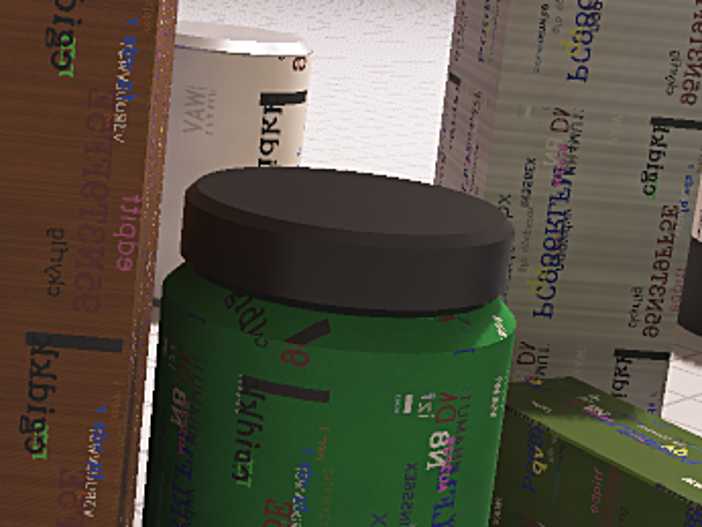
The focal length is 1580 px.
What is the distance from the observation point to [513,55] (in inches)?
18.11

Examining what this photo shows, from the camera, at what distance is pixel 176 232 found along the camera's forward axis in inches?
24.46

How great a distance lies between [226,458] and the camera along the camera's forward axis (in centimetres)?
27.9

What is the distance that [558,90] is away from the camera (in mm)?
464

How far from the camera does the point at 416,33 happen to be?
202.8cm

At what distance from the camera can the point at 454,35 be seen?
52.6 centimetres

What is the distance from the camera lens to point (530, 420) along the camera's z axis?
1.392ft

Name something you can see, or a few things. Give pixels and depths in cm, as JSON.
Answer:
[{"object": "jar", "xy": [318, 487], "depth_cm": 27.6}]

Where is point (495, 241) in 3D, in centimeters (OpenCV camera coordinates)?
(2.6, -0.4, 28.3)

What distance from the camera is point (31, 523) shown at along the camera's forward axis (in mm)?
256

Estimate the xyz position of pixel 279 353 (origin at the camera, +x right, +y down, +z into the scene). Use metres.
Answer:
(-0.012, 0.015, 0.271)
